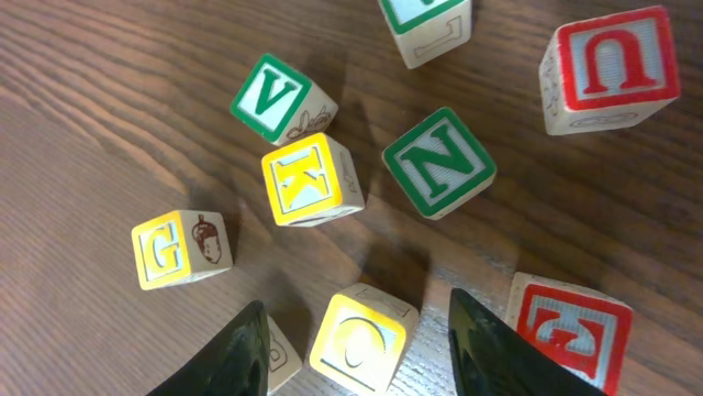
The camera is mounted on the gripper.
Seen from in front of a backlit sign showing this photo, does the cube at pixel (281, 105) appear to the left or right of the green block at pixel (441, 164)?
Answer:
left
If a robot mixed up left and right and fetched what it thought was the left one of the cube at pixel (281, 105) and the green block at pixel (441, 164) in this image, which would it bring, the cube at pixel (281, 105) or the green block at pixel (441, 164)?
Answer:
the green block
